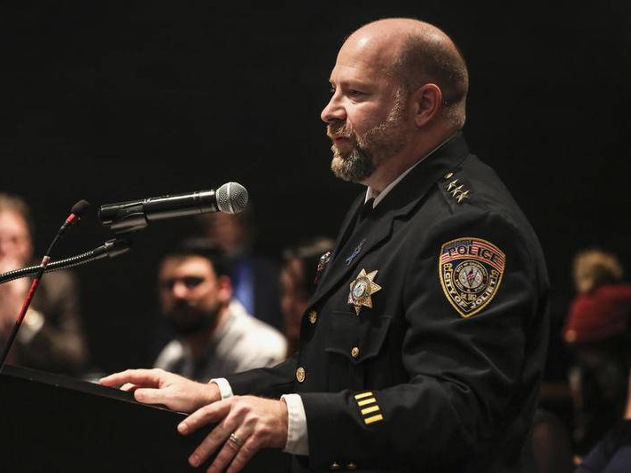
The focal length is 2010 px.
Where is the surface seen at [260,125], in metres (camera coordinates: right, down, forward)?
(-0.30, -0.59, 10.72)

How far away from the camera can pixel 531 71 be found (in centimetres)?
988

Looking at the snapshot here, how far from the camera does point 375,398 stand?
9.70 ft

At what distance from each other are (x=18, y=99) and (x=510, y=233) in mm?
8078

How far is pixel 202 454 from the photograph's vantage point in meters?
2.79

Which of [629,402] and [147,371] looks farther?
[629,402]

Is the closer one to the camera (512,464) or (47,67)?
(512,464)

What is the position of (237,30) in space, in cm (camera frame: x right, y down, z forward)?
(-40, -106, 1037)

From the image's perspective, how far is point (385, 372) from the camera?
3210 millimetres

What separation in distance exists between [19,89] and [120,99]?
21.7 inches

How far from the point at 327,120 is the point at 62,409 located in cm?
109

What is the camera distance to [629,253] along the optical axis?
35.6ft

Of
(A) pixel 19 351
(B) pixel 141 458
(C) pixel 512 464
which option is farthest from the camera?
(A) pixel 19 351

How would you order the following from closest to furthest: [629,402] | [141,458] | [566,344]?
[141,458]
[629,402]
[566,344]

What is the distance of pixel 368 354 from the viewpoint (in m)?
3.20

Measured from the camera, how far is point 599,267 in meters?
8.76

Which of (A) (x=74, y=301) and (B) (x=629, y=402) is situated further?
(A) (x=74, y=301)

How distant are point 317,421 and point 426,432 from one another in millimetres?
159

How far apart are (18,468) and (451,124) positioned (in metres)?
1.27

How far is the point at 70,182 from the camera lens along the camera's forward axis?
1098 cm

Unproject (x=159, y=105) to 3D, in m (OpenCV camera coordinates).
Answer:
(-0.86, -0.72, 11.03)

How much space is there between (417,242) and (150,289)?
8088 millimetres

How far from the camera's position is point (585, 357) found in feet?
25.0
